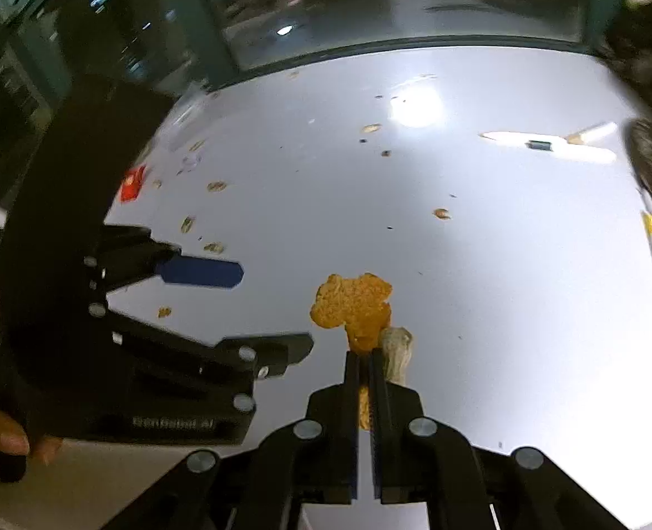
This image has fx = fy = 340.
From the lens, the table at <476, 302> is about 27.6 centimeters away.
The spot at pixel <131, 497> lies at roughly 25.5 centimeters from the camera.
The distance from the camera to the spot at pixel <390, 410> comes out to 8.6 centimeters.
The spot at pixel <353, 515> is farther from the camera than the spot at pixel <316, 461> by 13.7 centimeters.
